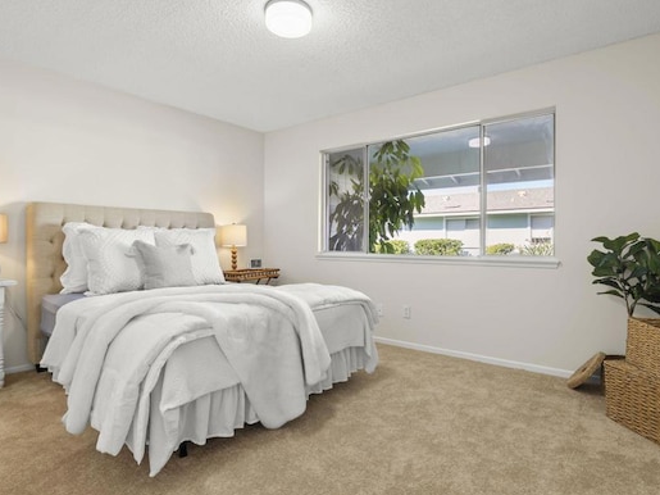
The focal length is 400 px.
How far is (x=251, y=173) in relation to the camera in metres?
5.11

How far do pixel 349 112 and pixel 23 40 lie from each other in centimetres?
284

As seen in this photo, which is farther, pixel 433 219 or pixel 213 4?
pixel 433 219

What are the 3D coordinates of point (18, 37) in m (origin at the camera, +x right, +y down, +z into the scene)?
(-2.18, -1.47, 2.85)

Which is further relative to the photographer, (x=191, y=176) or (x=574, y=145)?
(x=191, y=176)

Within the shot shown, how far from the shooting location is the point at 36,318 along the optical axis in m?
3.20

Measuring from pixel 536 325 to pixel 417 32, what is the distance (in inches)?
94.0

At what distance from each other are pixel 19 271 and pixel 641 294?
4494mm

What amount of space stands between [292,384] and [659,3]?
3.09 meters

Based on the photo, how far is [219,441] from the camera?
2.09 metres

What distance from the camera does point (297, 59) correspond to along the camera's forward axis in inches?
124

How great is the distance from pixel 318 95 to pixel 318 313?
7.61 feet

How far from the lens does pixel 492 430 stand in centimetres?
220

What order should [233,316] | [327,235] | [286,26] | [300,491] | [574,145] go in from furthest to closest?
1. [327,235]
2. [574,145]
3. [286,26]
4. [233,316]
5. [300,491]

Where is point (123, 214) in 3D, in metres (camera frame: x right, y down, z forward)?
(-1.92, -0.31, 3.79)

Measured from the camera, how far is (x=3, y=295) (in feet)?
9.46

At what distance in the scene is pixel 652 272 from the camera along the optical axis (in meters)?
2.34

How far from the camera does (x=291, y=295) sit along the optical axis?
2.45 meters

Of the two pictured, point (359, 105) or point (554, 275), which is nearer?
point (554, 275)

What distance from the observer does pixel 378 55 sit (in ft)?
10.1

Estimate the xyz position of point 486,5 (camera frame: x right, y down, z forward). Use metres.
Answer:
(0.95, -1.47, 2.40)

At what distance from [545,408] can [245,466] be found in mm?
1840

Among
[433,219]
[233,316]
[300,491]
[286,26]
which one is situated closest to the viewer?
[300,491]
